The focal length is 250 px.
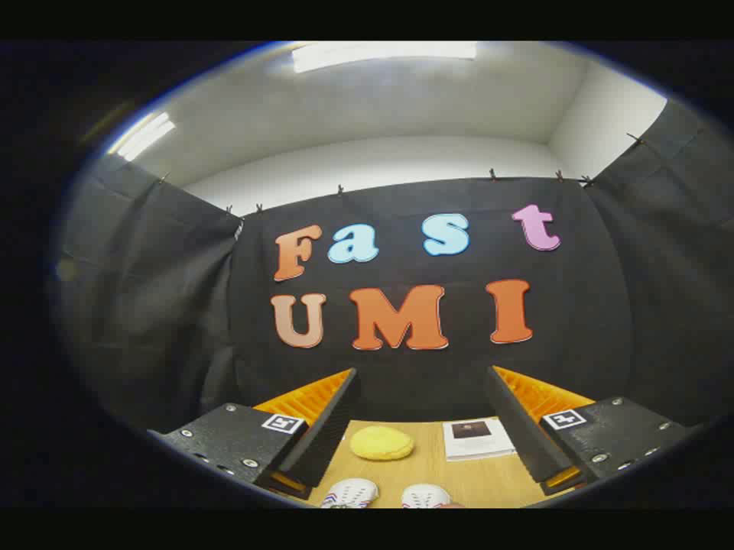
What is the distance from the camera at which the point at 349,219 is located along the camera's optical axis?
1.076m

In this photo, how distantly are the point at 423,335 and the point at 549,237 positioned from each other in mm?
699

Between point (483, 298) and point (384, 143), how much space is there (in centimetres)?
164.8

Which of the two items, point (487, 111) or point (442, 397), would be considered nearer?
point (442, 397)

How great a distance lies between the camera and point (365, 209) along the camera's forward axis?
1073 mm

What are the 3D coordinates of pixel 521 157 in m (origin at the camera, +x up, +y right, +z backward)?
(1.155, 1.196, -1.569)

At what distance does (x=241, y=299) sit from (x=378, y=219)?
75.0 cm

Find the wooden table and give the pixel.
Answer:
[462, 477]

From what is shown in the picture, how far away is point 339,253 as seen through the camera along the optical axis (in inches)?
40.62

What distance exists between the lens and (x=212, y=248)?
1075mm

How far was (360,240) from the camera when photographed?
102.6 centimetres

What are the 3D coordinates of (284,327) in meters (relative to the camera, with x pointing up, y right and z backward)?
(-0.241, -0.351, -0.989)

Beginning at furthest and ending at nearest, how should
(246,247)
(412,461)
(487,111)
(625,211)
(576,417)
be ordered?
(487,111)
(246,247)
(625,211)
(412,461)
(576,417)

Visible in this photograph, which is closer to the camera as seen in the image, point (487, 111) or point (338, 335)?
point (338, 335)

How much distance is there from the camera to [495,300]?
32.09 inches

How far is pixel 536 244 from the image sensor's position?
2.723ft

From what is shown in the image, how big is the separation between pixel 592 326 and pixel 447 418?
2.278 feet

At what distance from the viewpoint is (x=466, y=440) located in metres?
0.543
